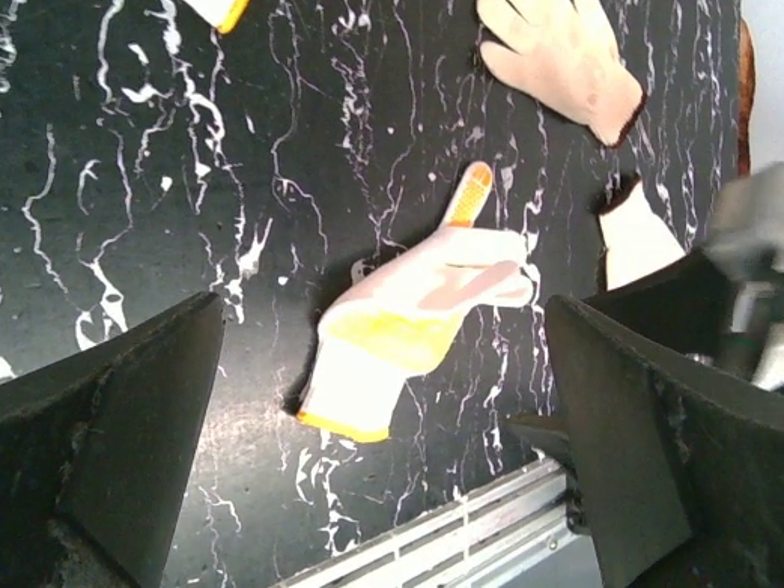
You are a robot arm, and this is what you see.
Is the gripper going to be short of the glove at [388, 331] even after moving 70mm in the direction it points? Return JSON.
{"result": true}
